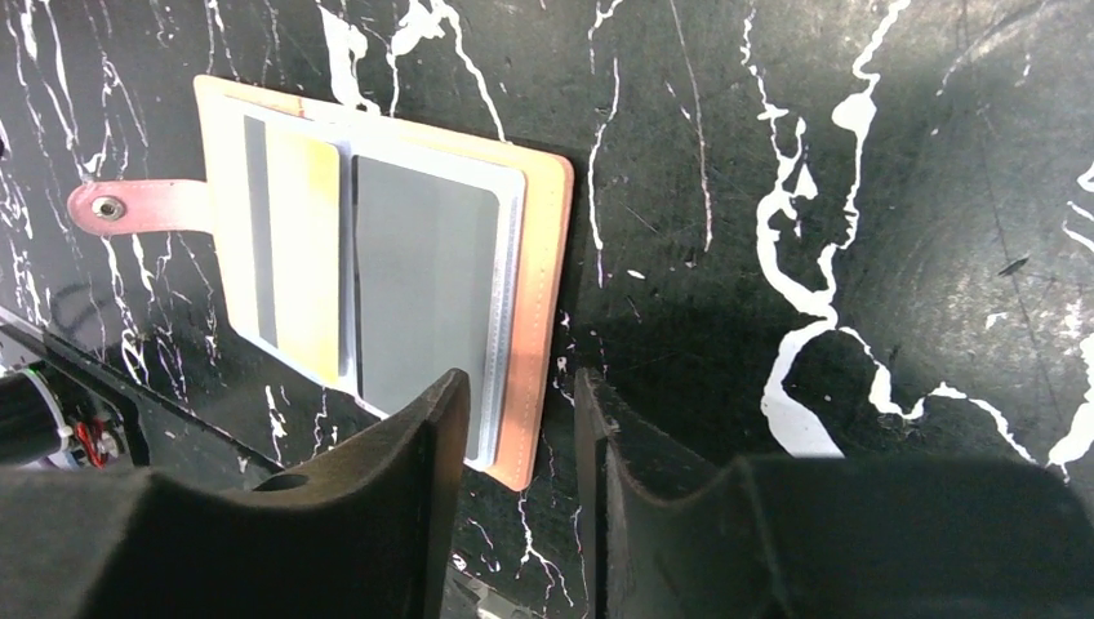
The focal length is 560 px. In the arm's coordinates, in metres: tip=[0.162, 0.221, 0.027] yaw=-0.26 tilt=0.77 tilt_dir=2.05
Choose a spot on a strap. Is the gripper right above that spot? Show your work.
Strap: at (169, 212)
Spot straight below the gripper: (539, 368)
Error right in the image ≈ -0.186 m
Error up in the image ≈ 0.030 m
Image right, in the arm's axes = (cos(yaw), sin(yaw)) = (cos(-0.26), sin(-0.26)) = (0.966, -0.257)
Image up, in the arm's axes = (-sin(yaw), cos(yaw)) = (0.257, 0.966)
Move = error right × image right + error up × image up = -0.186 × (0.966, -0.257) + 0.030 × (0.257, 0.966) = (-0.172, 0.077) m
Target = tip + move = (0.162, 0.221) + (-0.172, 0.077) = (-0.010, 0.298) m
Distance to move = √((-0.172)² + 0.077²) = 0.188 m
Lined up (within 0.02 m)? 0.188 ≥ 0.02, so no
